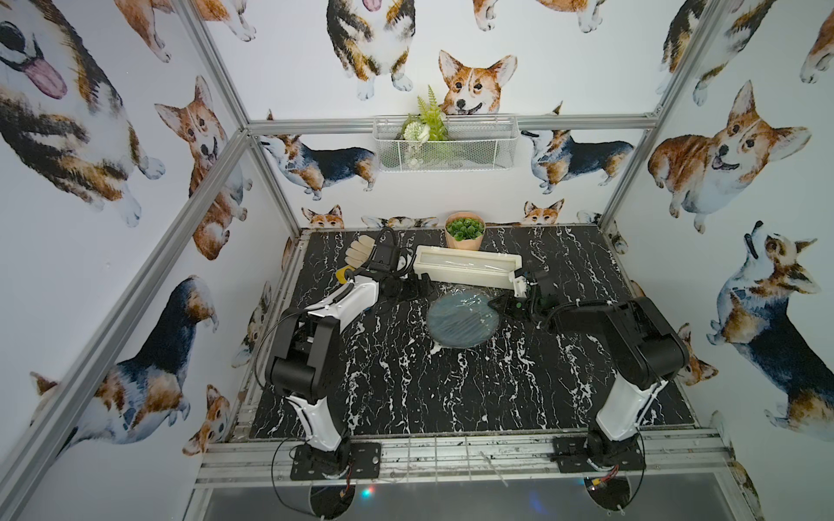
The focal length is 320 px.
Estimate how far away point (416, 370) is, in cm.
89.4
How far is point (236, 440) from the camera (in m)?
0.807
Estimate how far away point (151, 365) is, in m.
0.620
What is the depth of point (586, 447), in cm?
75.9
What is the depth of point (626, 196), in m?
1.134
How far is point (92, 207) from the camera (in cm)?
52.1
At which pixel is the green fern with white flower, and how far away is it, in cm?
(428, 123), 83.5 cm
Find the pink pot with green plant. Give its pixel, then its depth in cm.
(464, 230), 103.4 cm
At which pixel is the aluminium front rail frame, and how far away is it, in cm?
(688, 459), 76.0 cm
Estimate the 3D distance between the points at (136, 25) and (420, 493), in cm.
112.8
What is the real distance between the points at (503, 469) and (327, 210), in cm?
98.1
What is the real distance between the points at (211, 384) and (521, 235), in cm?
105.2
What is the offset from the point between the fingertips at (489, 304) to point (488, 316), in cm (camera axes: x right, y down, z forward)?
-0.6, 3.3, -2.8
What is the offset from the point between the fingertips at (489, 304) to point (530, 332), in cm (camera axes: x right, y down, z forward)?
11.7, 8.0, -2.5
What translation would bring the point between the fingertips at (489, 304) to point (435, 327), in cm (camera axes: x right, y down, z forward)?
-16.4, 6.2, -3.7
